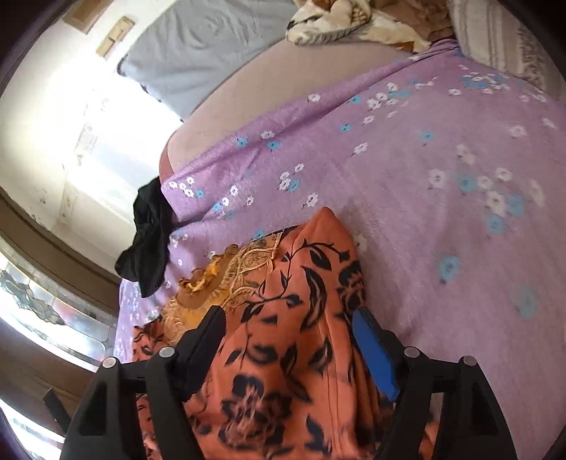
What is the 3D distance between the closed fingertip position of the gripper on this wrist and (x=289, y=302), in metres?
0.052

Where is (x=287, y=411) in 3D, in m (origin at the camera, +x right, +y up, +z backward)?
(0.001, -0.113, -0.120)

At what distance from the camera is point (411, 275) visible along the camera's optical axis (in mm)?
149

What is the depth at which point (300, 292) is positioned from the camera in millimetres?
182

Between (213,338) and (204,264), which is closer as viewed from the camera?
(213,338)

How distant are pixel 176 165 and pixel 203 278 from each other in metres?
0.317

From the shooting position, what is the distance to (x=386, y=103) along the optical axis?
0.881ft

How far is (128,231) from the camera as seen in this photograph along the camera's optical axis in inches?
35.19

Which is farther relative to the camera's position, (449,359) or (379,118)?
(379,118)

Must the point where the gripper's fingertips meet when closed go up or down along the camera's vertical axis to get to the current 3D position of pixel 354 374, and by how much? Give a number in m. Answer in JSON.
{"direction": "down", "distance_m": 0.042}

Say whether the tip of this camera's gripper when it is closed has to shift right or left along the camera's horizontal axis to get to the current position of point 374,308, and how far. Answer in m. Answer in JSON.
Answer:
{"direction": "right", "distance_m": 0.069}

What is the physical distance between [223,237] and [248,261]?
133 millimetres

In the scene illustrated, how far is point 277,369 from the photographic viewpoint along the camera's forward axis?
0.132m

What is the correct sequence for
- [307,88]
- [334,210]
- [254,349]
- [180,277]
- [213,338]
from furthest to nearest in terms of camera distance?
1. [180,277]
2. [307,88]
3. [334,210]
4. [254,349]
5. [213,338]

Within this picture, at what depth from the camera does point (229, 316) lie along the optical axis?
22.0 centimetres

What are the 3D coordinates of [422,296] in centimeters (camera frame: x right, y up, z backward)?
(10.1, -3.6, -13.6)

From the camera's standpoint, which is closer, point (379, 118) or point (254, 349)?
point (254, 349)

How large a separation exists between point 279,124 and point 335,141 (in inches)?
5.03

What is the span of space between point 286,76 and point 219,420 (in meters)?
0.526

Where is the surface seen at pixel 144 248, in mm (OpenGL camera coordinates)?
(-370, -1, -480)

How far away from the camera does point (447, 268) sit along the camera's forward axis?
0.432 feet

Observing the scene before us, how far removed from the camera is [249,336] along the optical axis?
154 mm

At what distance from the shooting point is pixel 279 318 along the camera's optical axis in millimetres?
160

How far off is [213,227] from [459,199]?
1.242ft

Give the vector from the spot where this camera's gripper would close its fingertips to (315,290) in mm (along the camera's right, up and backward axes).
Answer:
(23, 3, -42)

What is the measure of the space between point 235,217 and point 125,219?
85.8 centimetres

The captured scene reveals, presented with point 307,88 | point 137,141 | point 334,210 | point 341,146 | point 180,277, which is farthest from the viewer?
point 137,141
